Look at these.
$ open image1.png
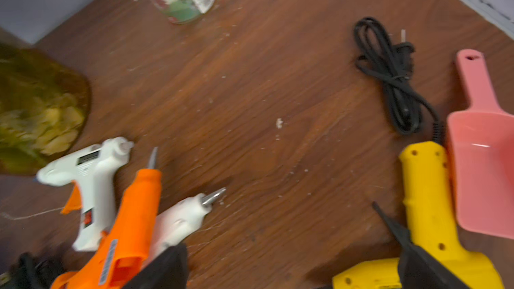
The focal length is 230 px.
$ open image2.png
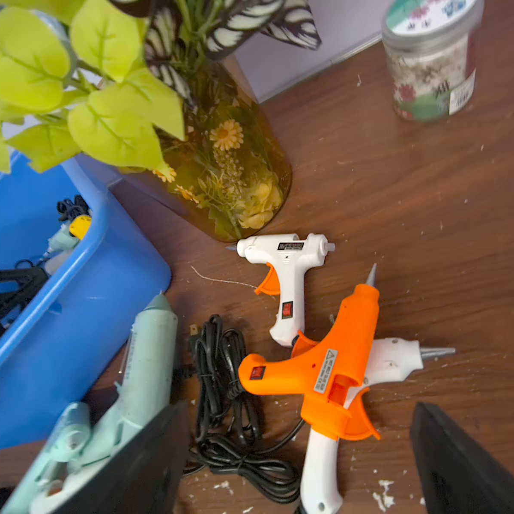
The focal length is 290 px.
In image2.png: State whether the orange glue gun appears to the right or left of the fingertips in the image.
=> Right.
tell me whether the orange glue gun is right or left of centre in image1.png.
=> Left.
